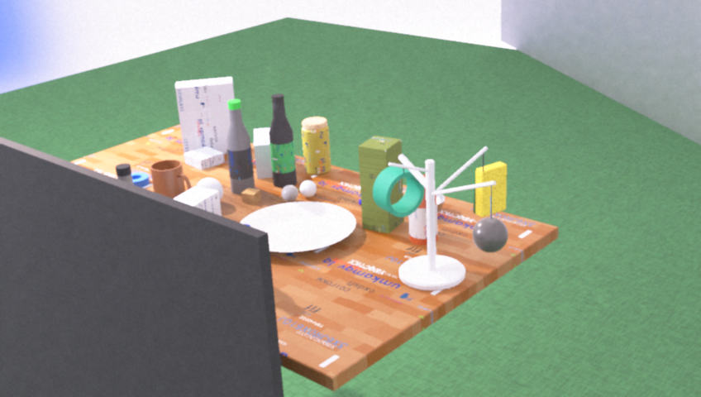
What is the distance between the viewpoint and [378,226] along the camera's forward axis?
6.664ft

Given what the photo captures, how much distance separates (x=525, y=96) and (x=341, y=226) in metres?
3.945

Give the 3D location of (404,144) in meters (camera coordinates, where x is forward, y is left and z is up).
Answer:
(5.063, -0.297, 0.297)

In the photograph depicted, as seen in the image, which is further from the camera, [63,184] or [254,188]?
[254,188]

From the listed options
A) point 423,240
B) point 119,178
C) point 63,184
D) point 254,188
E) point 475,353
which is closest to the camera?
point 63,184

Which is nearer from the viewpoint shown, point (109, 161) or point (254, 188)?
point (254, 188)

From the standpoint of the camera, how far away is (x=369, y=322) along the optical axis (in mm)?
1681

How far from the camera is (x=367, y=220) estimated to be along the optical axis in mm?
2040

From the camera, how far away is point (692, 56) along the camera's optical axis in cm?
477.2

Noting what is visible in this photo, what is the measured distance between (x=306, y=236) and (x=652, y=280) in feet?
6.398

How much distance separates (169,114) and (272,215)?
3854mm

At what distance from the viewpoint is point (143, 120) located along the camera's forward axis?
225.25 inches

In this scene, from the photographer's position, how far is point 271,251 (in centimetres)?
192.3

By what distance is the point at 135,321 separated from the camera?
1.624 m

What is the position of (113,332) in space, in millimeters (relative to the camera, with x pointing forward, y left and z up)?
(1693, 435, -247)

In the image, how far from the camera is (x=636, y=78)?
5.316 metres

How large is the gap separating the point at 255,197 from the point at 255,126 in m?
3.313

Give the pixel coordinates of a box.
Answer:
(369, 169)
